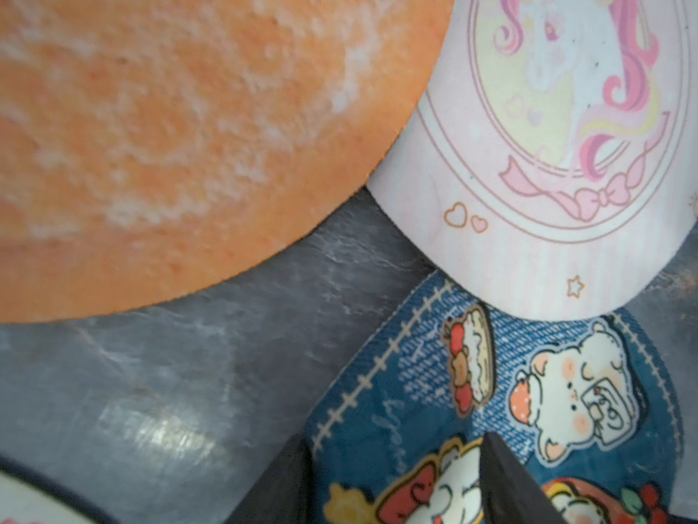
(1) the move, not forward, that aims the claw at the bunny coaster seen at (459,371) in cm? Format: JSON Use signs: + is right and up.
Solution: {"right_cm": 2.3, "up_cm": 1.9}
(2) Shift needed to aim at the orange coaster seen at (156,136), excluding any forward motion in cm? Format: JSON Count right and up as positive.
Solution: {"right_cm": -5.7, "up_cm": 8.2}
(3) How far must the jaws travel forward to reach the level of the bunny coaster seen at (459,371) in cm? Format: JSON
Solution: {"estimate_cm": 1.2}
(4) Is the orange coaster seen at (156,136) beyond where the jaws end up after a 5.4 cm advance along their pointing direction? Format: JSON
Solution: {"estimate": false}
